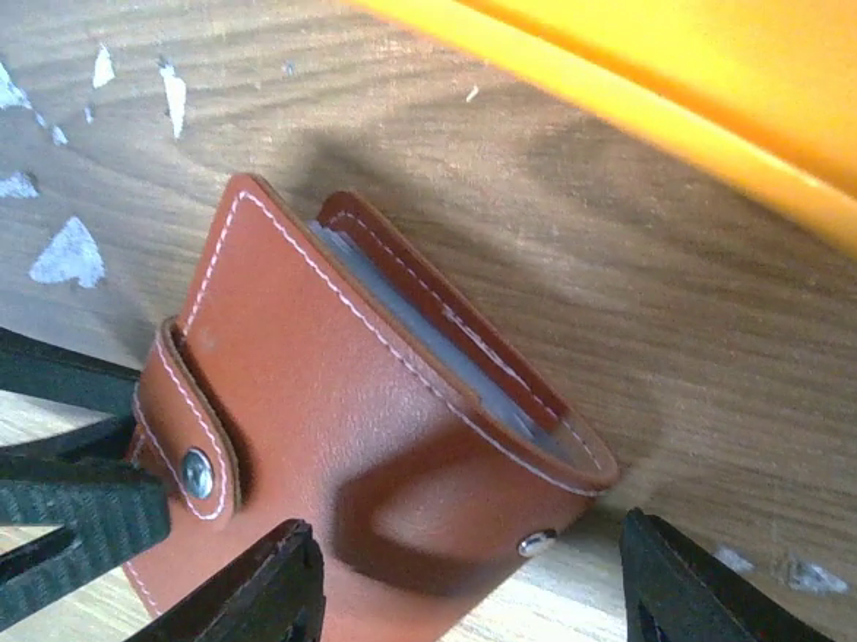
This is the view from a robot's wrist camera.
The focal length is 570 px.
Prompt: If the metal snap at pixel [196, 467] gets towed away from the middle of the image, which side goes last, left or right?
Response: Right

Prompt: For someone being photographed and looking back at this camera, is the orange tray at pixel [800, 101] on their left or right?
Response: Left

